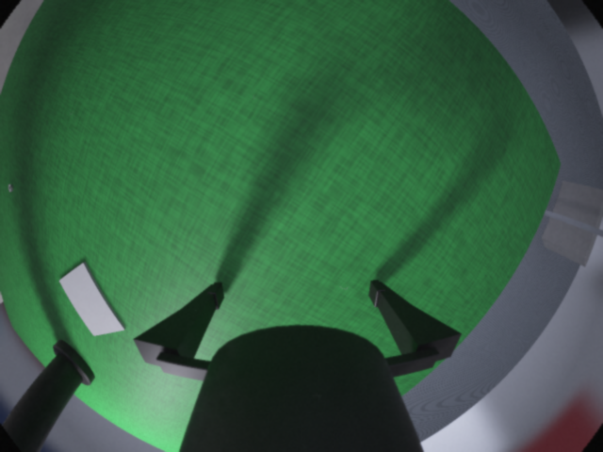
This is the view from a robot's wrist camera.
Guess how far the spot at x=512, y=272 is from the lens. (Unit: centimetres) 16.4
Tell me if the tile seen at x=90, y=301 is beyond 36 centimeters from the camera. nope
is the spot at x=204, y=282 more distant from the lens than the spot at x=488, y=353 nope
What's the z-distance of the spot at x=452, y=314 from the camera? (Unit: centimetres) 16.9
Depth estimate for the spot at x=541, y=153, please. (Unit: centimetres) 12.9
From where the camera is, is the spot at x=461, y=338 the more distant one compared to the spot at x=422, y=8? yep
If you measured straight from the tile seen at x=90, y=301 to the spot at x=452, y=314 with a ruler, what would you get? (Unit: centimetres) 36.2
